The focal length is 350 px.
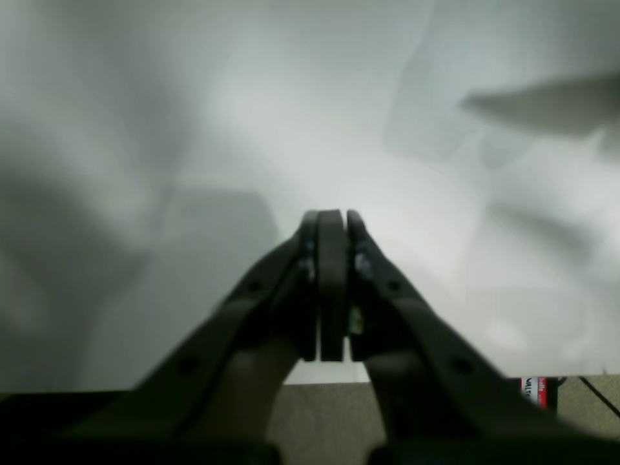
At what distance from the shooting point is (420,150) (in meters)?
0.157

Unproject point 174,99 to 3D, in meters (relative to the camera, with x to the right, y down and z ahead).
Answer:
(-0.069, -0.068, 0.183)

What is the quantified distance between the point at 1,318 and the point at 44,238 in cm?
6.2

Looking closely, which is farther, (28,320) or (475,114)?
(28,320)

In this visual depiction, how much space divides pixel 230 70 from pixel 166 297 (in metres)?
0.125

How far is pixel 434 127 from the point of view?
15.5 centimetres

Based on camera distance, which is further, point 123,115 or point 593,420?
point 593,420

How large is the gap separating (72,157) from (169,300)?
93 mm

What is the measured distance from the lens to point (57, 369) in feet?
0.717

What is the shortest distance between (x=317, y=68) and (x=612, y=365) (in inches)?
7.40

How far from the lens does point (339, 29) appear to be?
6.35 inches

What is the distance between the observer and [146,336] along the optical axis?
204 millimetres

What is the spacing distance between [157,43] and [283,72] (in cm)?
6.8

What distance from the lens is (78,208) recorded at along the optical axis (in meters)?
0.200

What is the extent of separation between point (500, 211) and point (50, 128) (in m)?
0.232

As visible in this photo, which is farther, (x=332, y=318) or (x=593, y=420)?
(x=593, y=420)

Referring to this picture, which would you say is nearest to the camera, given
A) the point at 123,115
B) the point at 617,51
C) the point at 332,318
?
the point at 332,318

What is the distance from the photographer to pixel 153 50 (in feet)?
0.597

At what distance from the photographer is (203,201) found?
18.6 centimetres

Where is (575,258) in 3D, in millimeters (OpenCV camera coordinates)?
(115, 11, 145)

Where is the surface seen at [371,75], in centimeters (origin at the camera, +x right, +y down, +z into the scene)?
(2.8, -7.2, 16.0)

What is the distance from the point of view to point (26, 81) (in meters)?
0.192

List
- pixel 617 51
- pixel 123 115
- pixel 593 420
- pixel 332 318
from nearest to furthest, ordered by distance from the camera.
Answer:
pixel 332 318 < pixel 617 51 < pixel 123 115 < pixel 593 420
